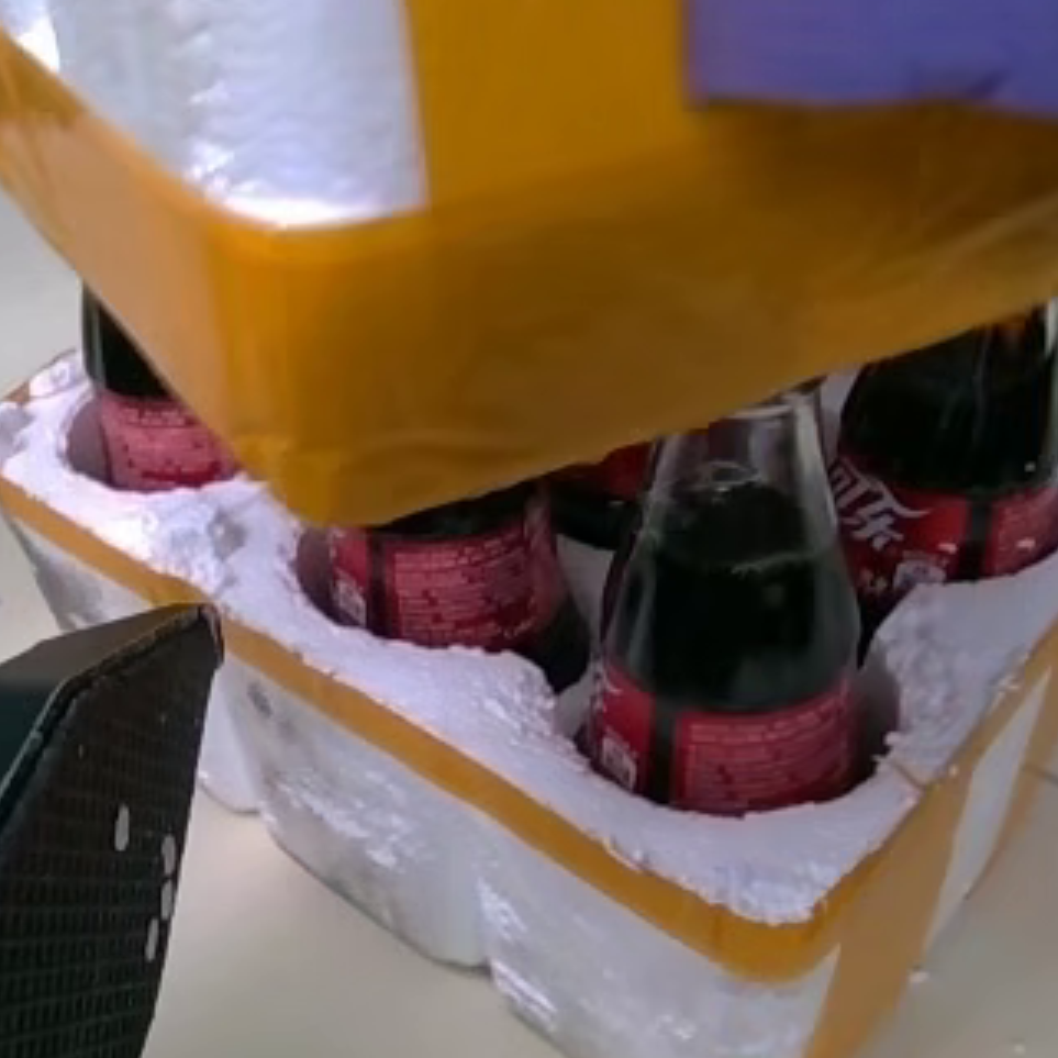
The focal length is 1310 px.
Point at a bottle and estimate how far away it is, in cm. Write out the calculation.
Position in the image: (720, 710)
Edges: (611, 597), (855, 604)
Size in pixels = sqrt((855 - 611)^2 + (604 - 597)^2) = 244 px
Real size ≈ 4.3 cm
Distance = focal length * real size / size in pixels = 1310 * 4.3 / 244 = 23.1 cm
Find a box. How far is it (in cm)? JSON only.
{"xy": [713, 964], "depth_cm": 22.3}
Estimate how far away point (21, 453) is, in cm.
32.1
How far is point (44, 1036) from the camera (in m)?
0.069
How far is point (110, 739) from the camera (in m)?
0.080
